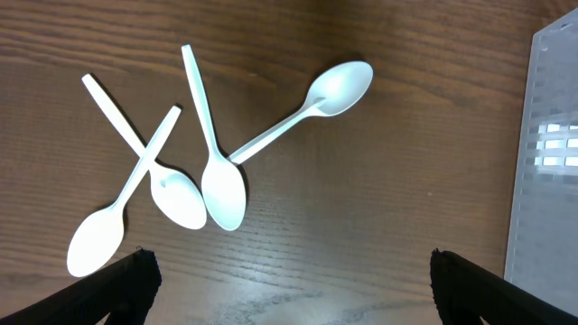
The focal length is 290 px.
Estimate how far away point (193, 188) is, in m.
0.26
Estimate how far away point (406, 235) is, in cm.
26.8
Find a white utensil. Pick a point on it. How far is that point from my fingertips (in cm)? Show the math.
Where the fingertips would meet: at (288, 266), depth ≈ 9.5 cm
White utensil: at (97, 238), depth ≈ 25.6 cm
Forward = object depth - fingertip depth = 25.6 - 9.5 = 16.1 cm
Right of the fingertips ≈ -17.0 cm
Down from the fingertips ≈ 3.3 cm
Total distance = √(forward² + right² + down²) = √(16.1² + (-17.0)² + 3.3²) = 23.6 cm
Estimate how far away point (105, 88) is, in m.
0.26
